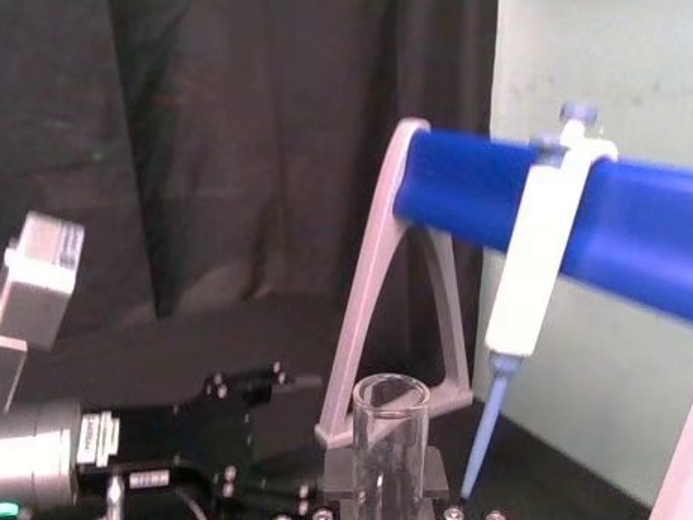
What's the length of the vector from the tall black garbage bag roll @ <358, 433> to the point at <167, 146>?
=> tall black garbage bag roll not found
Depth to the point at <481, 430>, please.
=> 0.358m
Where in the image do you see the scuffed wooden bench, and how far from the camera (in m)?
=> not in this picture
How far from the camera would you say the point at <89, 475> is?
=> 0.315m
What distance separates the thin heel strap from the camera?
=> thin heel strap not found
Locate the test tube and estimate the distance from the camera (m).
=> <391, 478>, 0.123m
